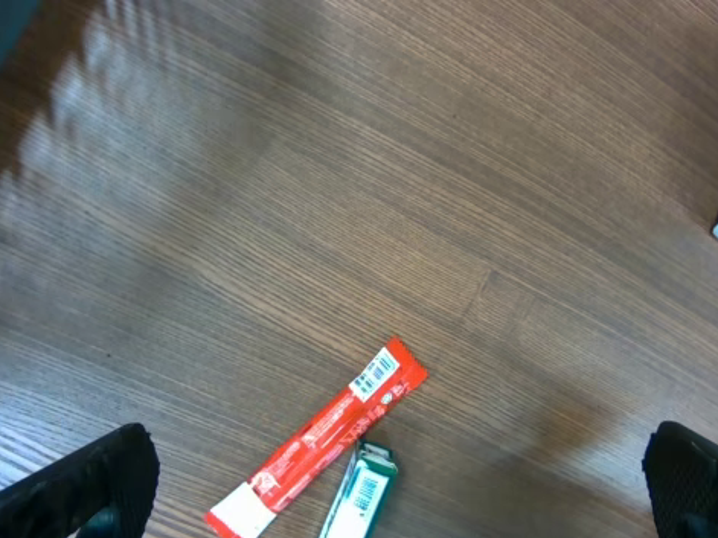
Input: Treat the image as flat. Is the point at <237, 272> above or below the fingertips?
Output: above
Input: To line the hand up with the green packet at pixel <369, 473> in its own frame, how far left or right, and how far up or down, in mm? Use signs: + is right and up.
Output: -19, -153
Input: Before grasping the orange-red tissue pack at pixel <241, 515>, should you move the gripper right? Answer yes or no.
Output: no
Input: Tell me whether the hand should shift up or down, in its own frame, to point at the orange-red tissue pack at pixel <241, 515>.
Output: down
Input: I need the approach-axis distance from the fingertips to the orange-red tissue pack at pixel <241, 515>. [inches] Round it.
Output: 5
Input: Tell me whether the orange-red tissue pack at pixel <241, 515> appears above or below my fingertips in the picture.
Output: below
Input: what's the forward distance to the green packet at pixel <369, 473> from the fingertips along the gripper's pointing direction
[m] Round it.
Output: 0.13
